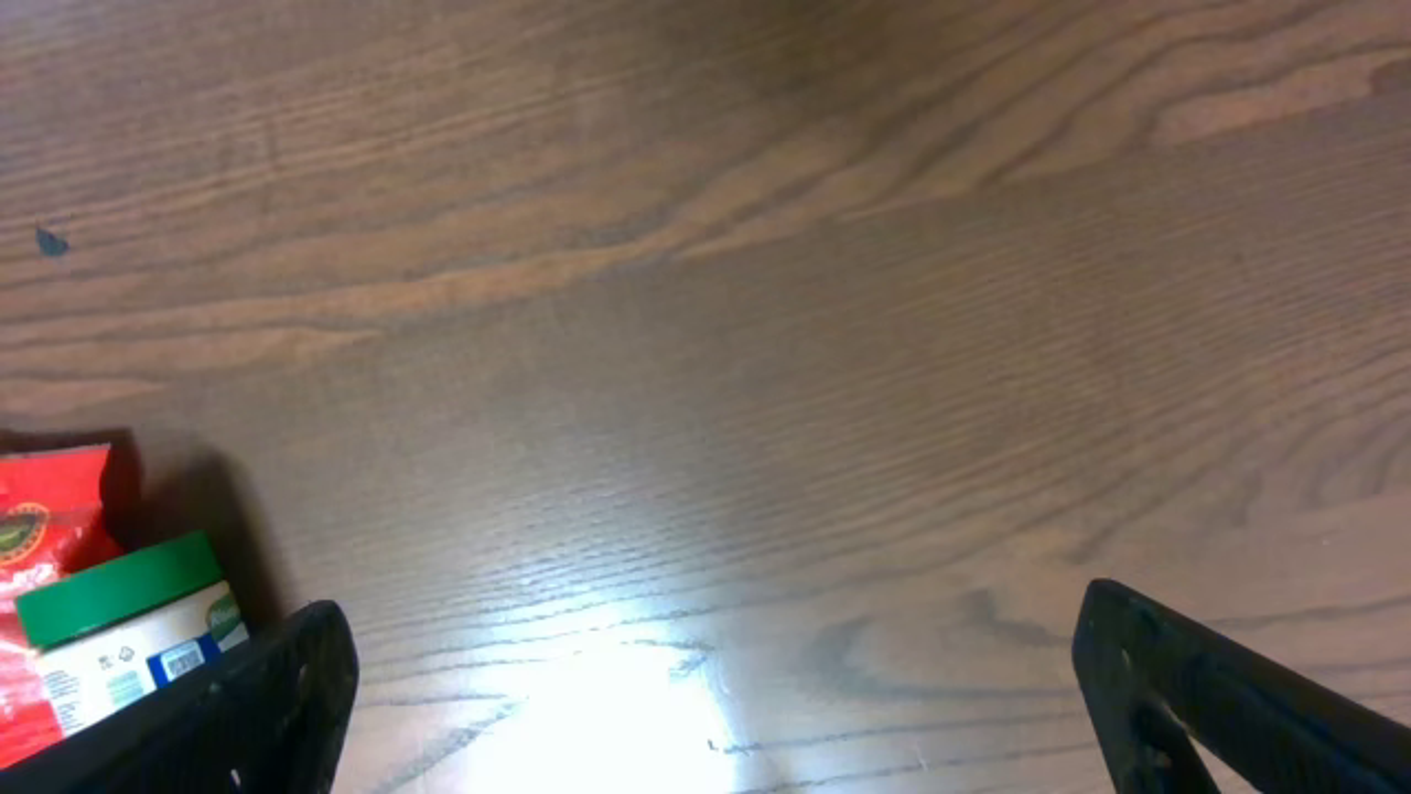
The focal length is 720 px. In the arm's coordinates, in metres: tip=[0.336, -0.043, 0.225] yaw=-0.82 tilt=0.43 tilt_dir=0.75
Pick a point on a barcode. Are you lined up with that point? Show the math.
Barcode: pixel (128, 682)
Going straight down, the gripper lands at: (702, 472)
Gap right in the picture: about -0.217 m
Gap up in the picture: about -0.076 m
Picture right, in the arm's axes = (cos(yaw), sin(yaw)) = (cos(-0.82), sin(-0.82)) = (0.682, -0.731)
Picture up, in the arm's axes = (-sin(yaw), cos(yaw)) = (0.731, 0.682)
Move = gap right * picture right + gap up * picture up = -0.217 * (0.682, -0.731) + (-0.076) * (0.731, 0.682) = (-0.204, 0.107) m
Goal = tip + move = (0.336, -0.043) + (-0.204, 0.107) = (0.132, 0.064) m
Distance to move = sqrt((-0.204)^2 + 0.107^2) = 0.230 m
Lined up (within 0.02 m)? 0.230 >= 0.02, so no
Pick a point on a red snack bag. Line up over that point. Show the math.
Red snack bag: pixel (56, 541)
Going straight down, the gripper lands at: (702, 472)
Gap right in the picture: about -0.276 m
Gap up in the picture: about -0.029 m
Picture right, in the arm's axes = (cos(yaw), sin(yaw)) = (cos(-0.82), sin(-0.82)) = (0.682, -0.731)
Picture up, in the arm's axes = (-sin(yaw), cos(yaw)) = (0.731, 0.682)
Move = gap right * picture right + gap up * picture up = -0.276 * (0.682, -0.731) + (-0.029) * (0.731, 0.682) = (-0.209, 0.182) m
Goal = tip + move = (0.336, -0.043) + (-0.209, 0.182) = (0.127, 0.139) m
Distance to move = sqrt((-0.209)^2 + 0.182^2) = 0.277 m
Already lined up (within 0.02 m)? 0.277 >= 0.02, so no
